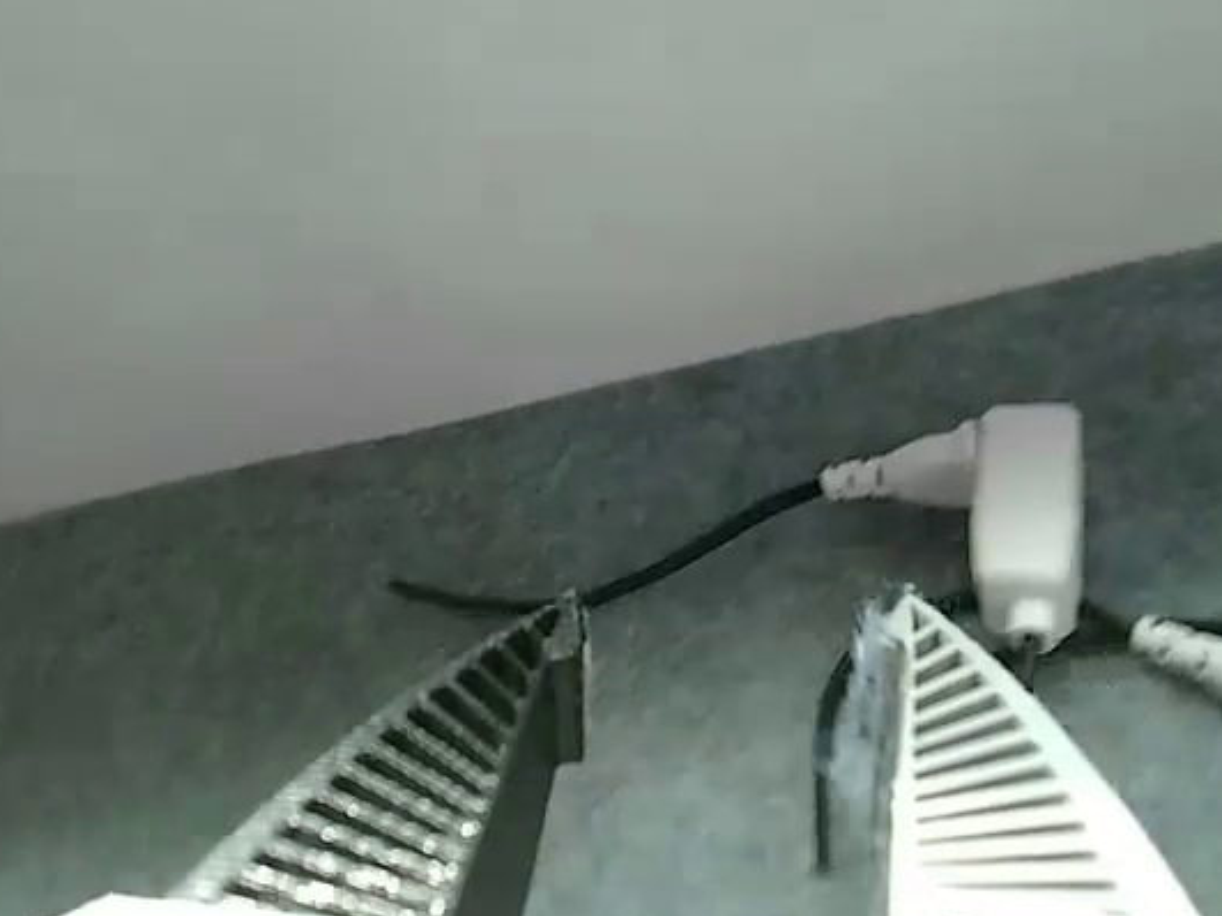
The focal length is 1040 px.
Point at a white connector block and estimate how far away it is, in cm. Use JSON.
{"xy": [1029, 445], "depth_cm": 22.7}
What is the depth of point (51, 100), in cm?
23.3
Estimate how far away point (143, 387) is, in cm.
32.1
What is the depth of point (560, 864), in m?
0.24
